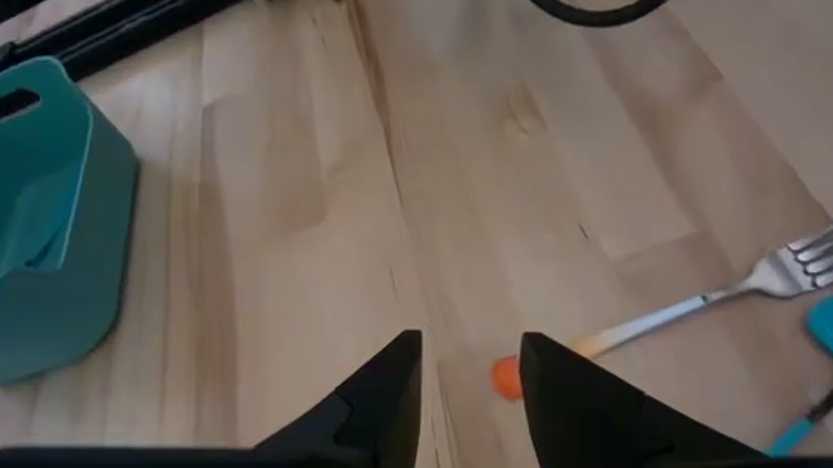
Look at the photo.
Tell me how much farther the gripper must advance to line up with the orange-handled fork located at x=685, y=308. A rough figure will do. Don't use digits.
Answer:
ninety-five millimetres
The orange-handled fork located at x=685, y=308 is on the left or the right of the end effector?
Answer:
right
